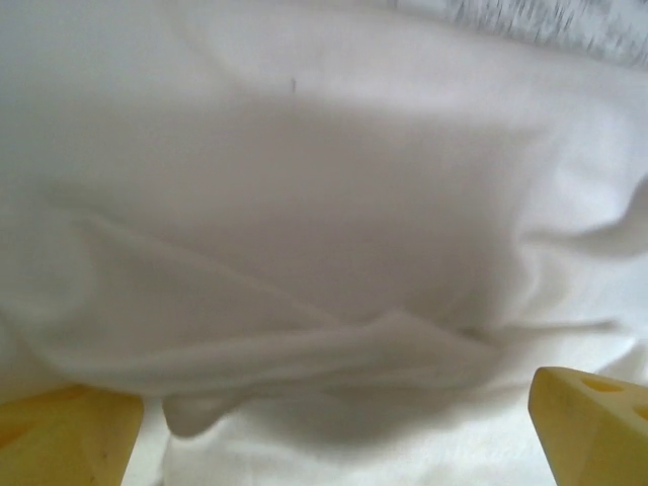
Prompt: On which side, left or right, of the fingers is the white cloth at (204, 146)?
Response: The white cloth at (204, 146) lies to the gripper's left.

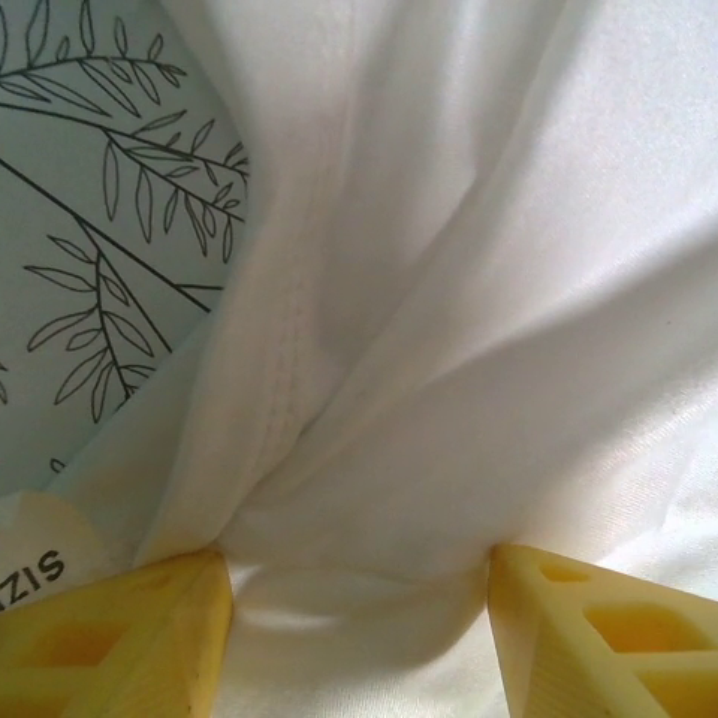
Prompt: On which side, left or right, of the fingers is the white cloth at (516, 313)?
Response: The white cloth at (516, 313) lies to the gripper's right.

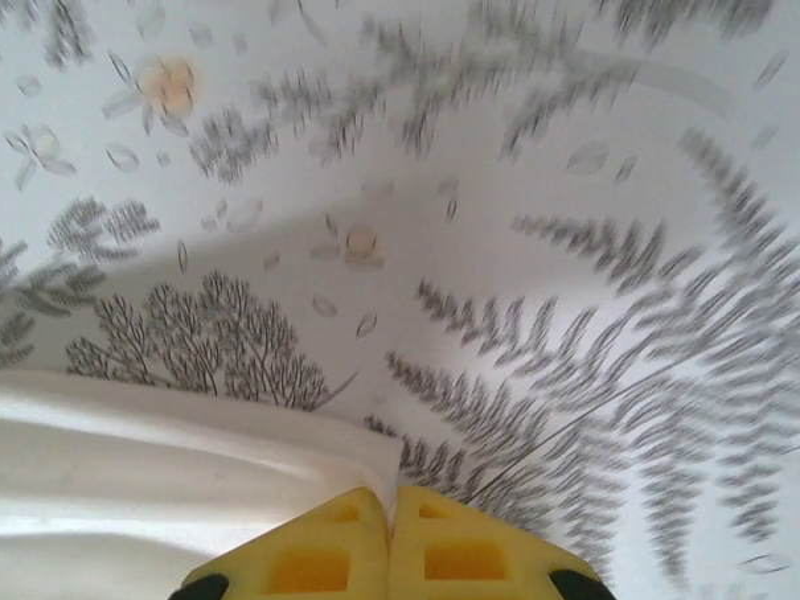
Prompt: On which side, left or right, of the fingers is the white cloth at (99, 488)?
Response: The white cloth at (99, 488) lies to the gripper's left.

